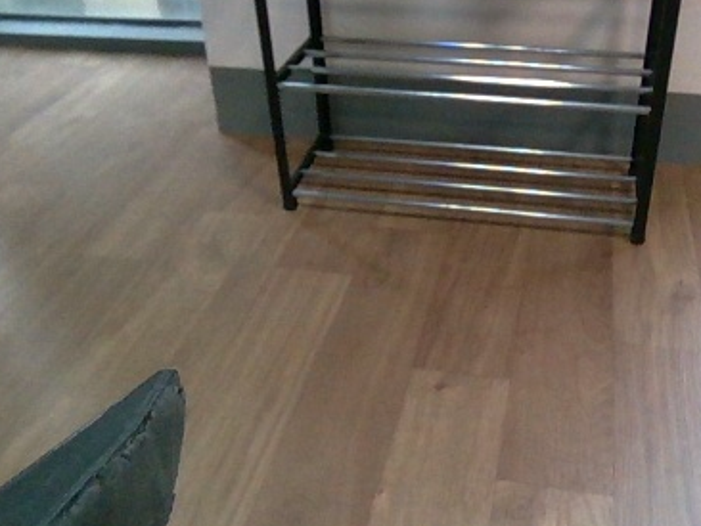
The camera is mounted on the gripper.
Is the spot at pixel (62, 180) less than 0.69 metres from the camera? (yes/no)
No.

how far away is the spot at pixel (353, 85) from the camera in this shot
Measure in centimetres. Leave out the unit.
123

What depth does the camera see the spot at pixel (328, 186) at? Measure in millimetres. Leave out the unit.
1178

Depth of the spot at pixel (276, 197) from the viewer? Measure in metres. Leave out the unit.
1.16

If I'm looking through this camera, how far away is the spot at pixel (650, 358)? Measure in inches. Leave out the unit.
32

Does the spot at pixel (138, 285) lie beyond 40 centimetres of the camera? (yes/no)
Yes.

